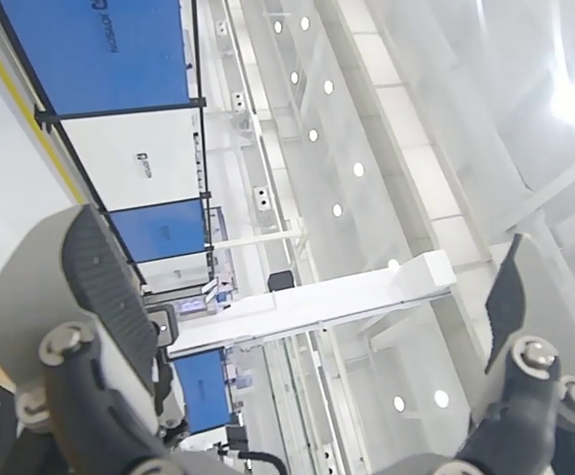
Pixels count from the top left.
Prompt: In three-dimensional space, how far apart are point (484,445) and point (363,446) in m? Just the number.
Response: 7.1

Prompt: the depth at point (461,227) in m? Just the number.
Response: 5.1

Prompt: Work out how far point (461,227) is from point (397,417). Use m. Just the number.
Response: 3.2

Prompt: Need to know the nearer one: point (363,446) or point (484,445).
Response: point (484,445)

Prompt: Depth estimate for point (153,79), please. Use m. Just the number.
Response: 2.9

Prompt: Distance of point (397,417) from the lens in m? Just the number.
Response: 6.4

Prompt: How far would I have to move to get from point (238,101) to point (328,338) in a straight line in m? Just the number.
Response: 4.4

